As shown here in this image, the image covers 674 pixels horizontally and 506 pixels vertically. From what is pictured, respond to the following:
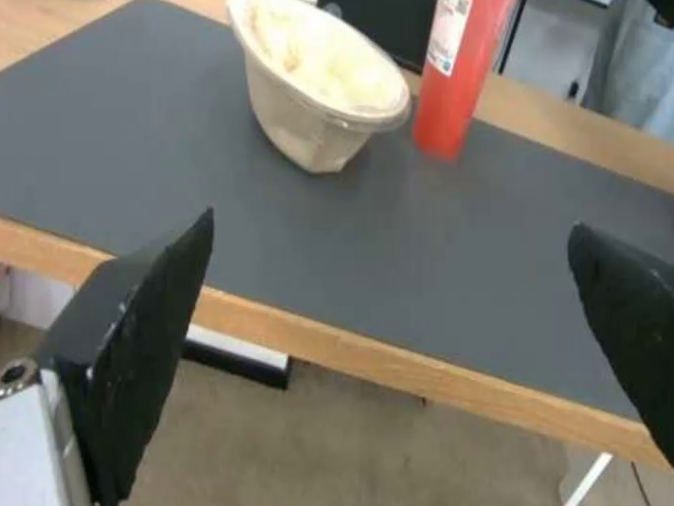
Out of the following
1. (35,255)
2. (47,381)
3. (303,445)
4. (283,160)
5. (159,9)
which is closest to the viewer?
(47,381)

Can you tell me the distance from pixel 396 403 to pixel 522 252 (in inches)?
38.62

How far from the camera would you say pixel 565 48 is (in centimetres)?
266.1

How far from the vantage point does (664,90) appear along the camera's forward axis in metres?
1.17

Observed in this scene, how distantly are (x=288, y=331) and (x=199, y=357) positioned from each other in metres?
1.05

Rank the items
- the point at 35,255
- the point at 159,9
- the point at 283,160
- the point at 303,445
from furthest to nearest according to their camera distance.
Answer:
the point at 303,445
the point at 159,9
the point at 283,160
the point at 35,255

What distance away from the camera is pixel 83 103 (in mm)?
369

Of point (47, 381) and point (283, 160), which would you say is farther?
point (283, 160)

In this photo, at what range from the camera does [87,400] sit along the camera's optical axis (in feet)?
0.26

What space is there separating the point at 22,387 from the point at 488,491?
1.30 m

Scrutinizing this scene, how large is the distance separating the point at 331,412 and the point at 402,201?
3.027 feet

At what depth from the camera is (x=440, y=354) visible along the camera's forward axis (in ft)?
0.94

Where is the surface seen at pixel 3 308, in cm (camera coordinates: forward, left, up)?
(112.1, 79.6, -9.9)

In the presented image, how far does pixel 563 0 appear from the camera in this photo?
2559 mm

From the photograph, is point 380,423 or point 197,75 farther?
point 380,423

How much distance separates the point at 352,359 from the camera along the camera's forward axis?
28.5 centimetres

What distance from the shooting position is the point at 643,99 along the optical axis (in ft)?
3.95

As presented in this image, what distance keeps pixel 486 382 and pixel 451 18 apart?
0.895 ft

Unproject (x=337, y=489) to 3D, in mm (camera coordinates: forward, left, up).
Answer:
(1113, 0, -424)

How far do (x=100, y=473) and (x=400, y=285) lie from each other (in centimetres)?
25.7

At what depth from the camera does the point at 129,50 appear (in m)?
0.45

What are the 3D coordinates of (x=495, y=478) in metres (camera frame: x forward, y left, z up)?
(1.245, -0.430, -0.459)
